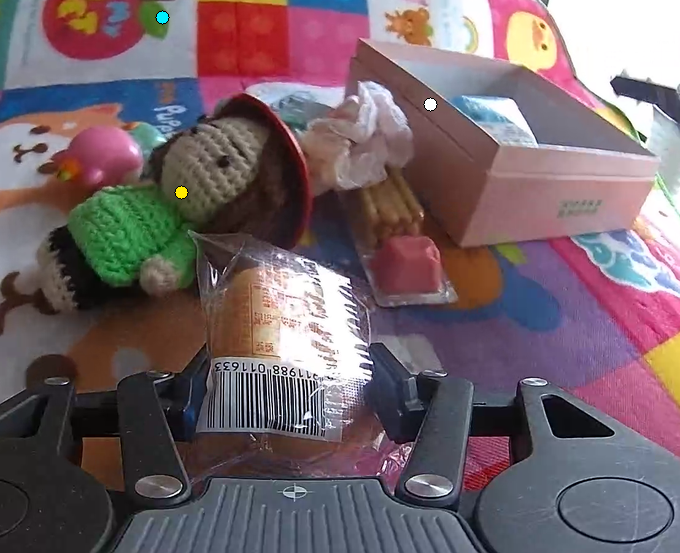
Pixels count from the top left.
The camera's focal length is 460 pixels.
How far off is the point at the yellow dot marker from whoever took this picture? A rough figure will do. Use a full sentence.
The z-distance from the camera to the point at the yellow dot marker is 0.18 metres.
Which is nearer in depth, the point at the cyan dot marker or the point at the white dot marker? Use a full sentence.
In the depth comparison of the point at the cyan dot marker and the point at the white dot marker, the closer one is the point at the white dot marker.
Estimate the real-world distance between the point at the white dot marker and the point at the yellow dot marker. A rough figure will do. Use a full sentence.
The distance separating the point at the white dot marker and the point at the yellow dot marker is roughly 0.17 metres.
